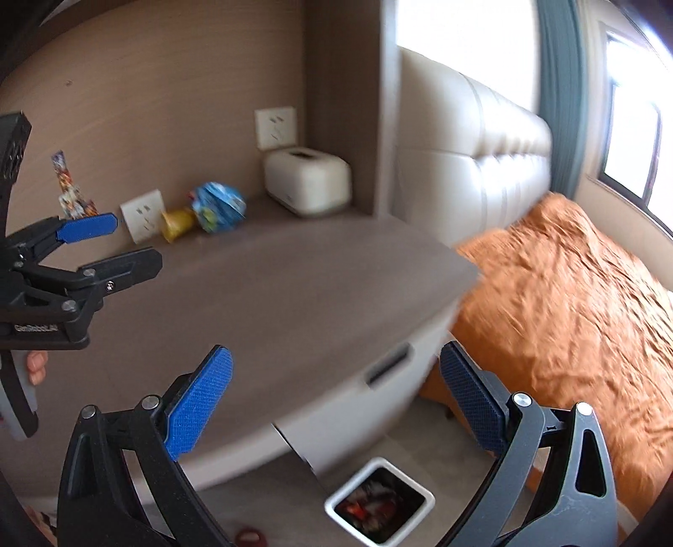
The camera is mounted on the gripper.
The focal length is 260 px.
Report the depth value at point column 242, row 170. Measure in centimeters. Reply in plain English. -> From the viewpoint of this photo, point column 242, row 170 is 46.7 cm away.
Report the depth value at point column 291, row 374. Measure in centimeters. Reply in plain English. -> From the viewpoint of this photo, point column 291, row 374 is 21.3 cm away.
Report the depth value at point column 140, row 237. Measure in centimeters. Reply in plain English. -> From the viewpoint of this photo, point column 140, row 237 is 39.4 cm away.
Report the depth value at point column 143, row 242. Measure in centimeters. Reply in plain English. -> From the viewpoint of this photo, point column 143, row 242 is 39.2 cm away.
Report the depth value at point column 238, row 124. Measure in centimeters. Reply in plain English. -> From the viewpoint of this photo, point column 238, row 124 is 40.8 cm away.
